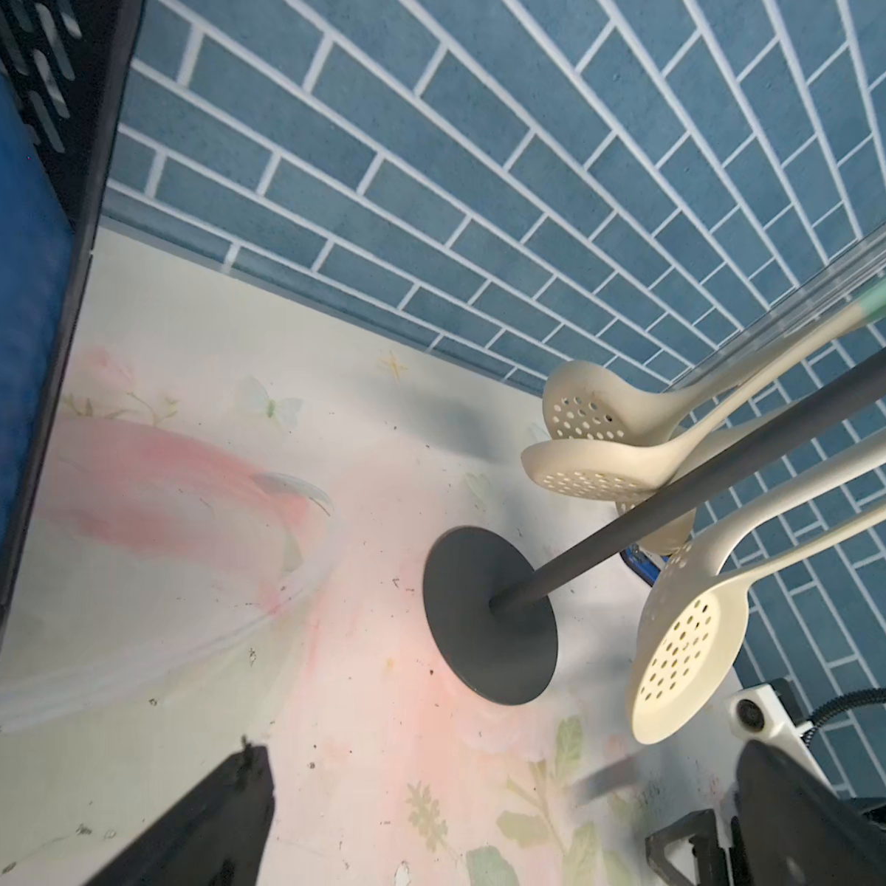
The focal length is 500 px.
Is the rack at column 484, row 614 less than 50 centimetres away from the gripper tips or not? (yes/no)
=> yes
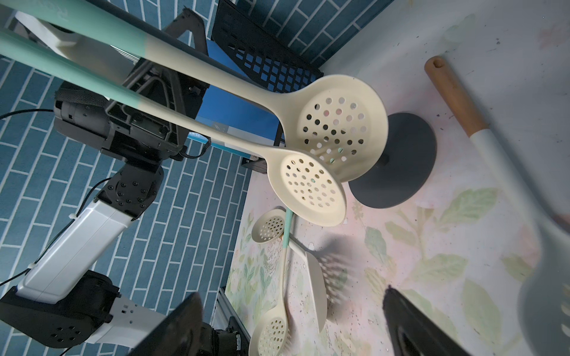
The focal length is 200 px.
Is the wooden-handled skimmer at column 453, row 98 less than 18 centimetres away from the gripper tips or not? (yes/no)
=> no
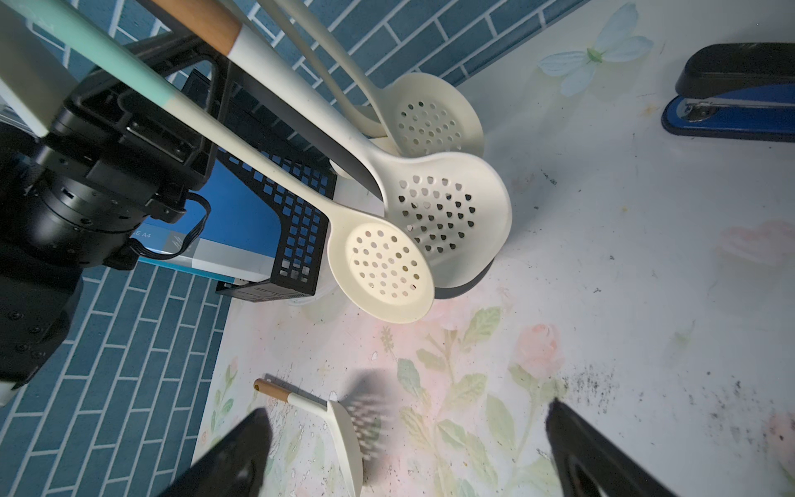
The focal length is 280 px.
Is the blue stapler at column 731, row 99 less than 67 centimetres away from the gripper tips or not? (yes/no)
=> yes
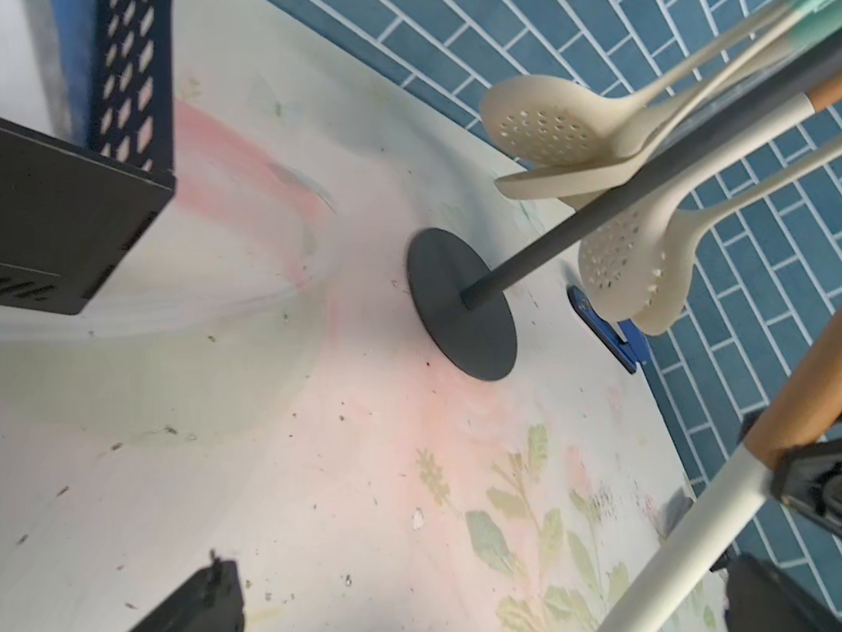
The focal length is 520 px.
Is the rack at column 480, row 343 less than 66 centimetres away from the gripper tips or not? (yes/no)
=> yes
